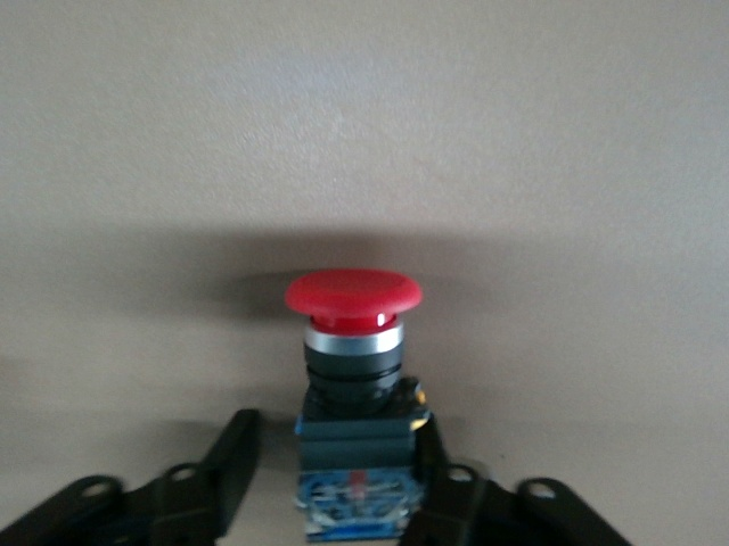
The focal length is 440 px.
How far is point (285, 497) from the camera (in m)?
0.16
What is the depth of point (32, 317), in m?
0.14
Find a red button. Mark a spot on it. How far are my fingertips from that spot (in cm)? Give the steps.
Where the fingertips would meet: pixel (338, 435), depth ≈ 16.4 cm
Red button: pixel (347, 302), depth ≈ 12.1 cm
Forward = object depth - fingertip depth = 12.1 - 16.4 = -4.3 cm
Right of the fingertips ≈ 0.5 cm
Down from the fingertips ≈ -5.2 cm
Straight-line distance = √(forward² + right² + down²) = √((-4.3)² + 0.5² + (-5.2)²) = 6.8 cm
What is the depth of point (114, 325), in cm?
14.5
